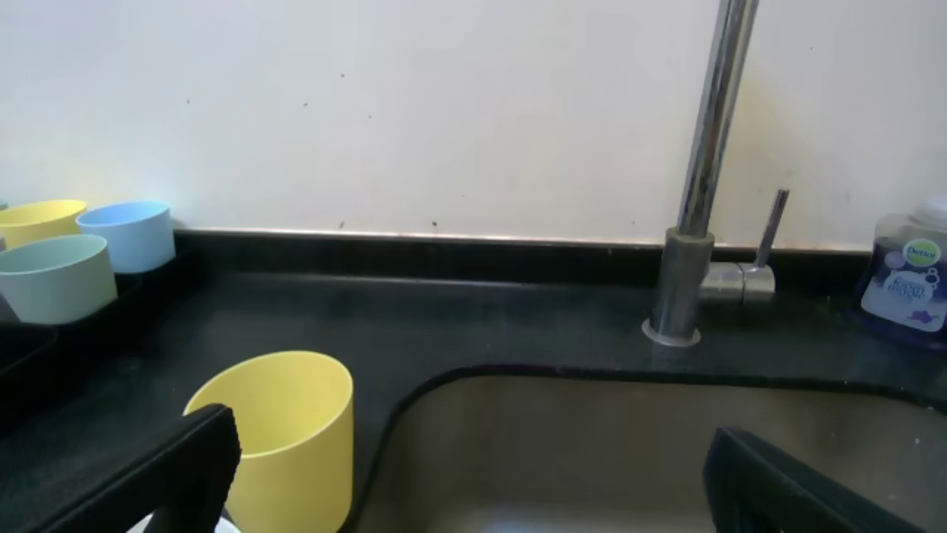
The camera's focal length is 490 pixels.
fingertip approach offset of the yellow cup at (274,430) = 11.8 cm.
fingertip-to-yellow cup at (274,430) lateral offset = Left by 10.9 cm.
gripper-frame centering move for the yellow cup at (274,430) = Left by 10.9 cm and down by 12.4 cm.
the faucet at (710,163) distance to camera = 35.7 cm.
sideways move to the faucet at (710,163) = Right by 17.2 cm.
